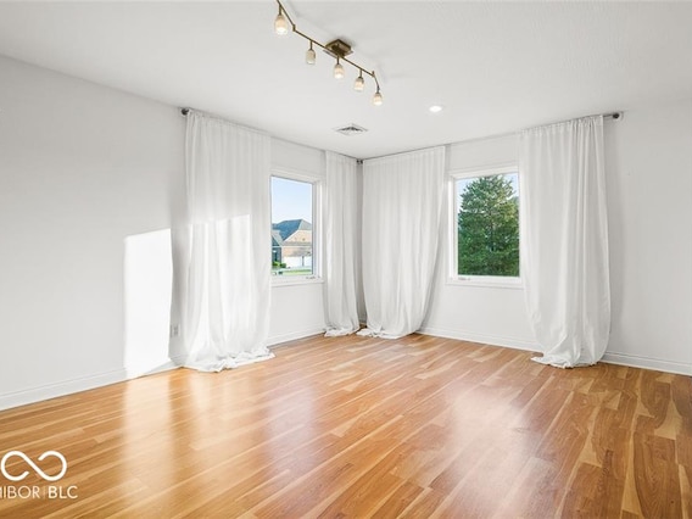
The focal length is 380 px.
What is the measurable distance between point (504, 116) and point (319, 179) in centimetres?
262

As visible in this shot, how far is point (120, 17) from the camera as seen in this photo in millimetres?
2421

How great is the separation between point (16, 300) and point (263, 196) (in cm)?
249

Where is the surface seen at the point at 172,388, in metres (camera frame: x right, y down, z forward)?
(-1.55, 1.15, 3.41)

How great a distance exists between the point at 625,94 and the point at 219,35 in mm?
3570

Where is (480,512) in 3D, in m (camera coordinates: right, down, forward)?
(0.63, 1.18, 1.73)

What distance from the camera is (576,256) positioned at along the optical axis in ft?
13.1

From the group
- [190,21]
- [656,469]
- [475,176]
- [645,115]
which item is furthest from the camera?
[475,176]

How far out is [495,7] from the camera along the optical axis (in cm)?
224

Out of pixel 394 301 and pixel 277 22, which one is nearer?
pixel 277 22

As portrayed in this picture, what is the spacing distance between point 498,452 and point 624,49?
2918mm

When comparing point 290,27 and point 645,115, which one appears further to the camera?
point 645,115

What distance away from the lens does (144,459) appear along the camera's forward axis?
223 cm

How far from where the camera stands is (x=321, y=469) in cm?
209

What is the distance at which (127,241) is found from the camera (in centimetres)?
361

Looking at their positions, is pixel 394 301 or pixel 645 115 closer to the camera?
pixel 645 115

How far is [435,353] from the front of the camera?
14.5ft

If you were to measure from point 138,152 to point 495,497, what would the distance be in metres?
3.97

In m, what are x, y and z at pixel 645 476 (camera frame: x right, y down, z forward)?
(1.61, 1.17, 1.99)

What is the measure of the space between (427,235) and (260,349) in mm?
2674

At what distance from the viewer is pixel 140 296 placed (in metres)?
3.69

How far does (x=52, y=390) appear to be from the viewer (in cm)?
316

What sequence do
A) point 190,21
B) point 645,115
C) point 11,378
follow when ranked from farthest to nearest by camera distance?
point 645,115 > point 11,378 > point 190,21
